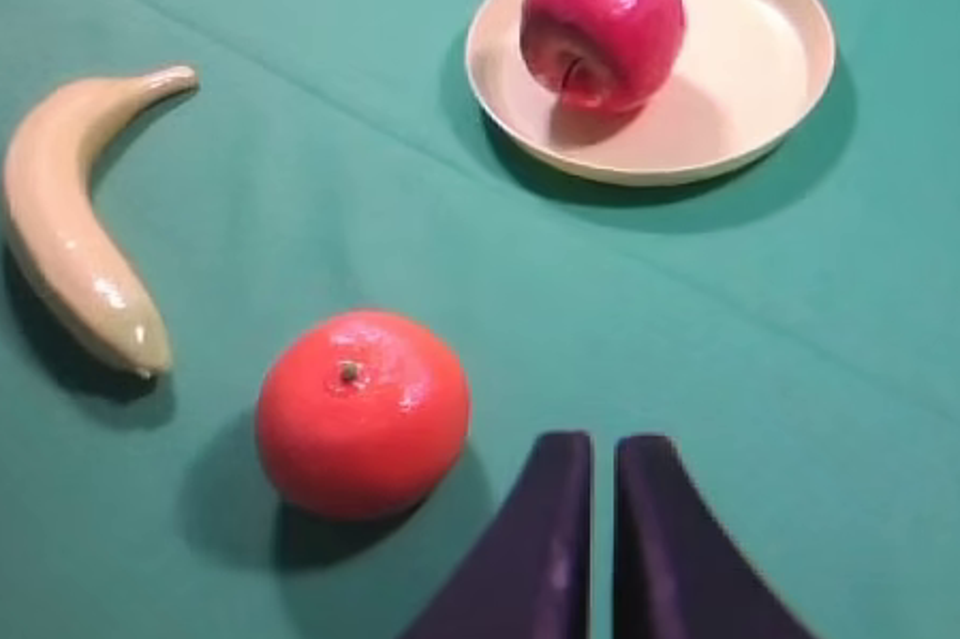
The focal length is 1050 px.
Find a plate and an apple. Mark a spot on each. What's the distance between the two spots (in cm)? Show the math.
Plate: at (755, 60), depth ≈ 54.7 cm
Apple: at (604, 16), depth ≈ 46.7 cm
Difference in the image plane ≈ 8.0 cm
Depth difference = 54.7 - 46.7 = 8.0 cm
Total distance = √(difference in the image plane² + depth difference²) = √(8.0² + 8.0²) = 11.3 cm
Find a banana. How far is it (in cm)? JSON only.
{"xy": [63, 246], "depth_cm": 44.5}
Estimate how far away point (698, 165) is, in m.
0.47
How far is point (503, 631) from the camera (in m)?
0.08
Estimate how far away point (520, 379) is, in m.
0.43
